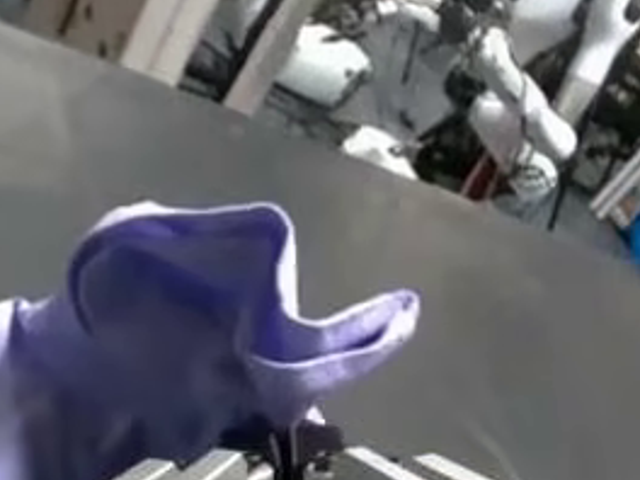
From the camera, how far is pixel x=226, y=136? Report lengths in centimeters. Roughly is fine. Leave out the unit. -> 58
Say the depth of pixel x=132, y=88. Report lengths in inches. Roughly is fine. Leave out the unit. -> 22
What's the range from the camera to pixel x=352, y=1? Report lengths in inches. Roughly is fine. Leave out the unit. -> 90
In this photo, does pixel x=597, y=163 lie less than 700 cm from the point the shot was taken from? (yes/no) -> Yes
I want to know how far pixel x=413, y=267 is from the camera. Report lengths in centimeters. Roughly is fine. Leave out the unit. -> 59
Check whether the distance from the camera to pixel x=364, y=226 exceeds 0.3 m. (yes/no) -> Yes
